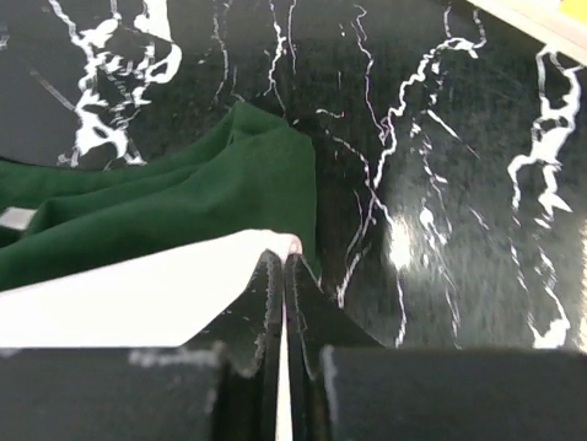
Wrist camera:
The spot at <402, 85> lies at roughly 0.223 m from the camera.
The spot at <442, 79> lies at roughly 0.220 m from the camera.
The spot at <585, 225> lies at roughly 0.221 m from the camera.
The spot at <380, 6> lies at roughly 0.219 m from the camera.
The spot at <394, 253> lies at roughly 0.234 m from the camera.
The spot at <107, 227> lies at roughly 0.221 m from the camera.
